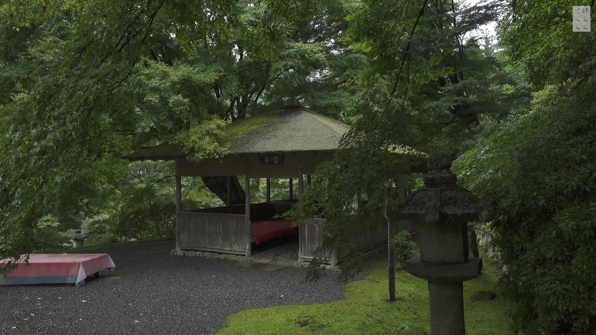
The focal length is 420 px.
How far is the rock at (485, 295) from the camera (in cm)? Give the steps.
Edges: (472, 296), (495, 295)
Actual size ~ 38.5 cm
Size in pixels = sqrt((495 - 472)**2 + (296 - 295)**2) = 23 px
Distance from the camera = focal length * actual size / size in pixels = 420 * 38.5 / 23 = 703.0 cm
